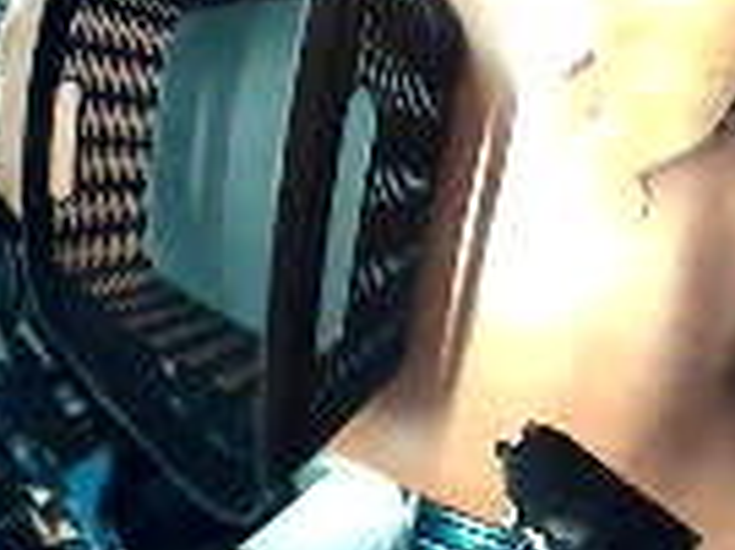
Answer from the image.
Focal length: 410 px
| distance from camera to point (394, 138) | 17.7 cm |
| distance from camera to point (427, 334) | 26.4 cm |
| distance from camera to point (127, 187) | 41.5 cm |
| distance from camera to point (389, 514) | 34.5 cm |
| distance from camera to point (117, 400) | 25.4 cm |
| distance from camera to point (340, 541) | 31.5 cm |
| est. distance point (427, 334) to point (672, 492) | 18.6 cm |
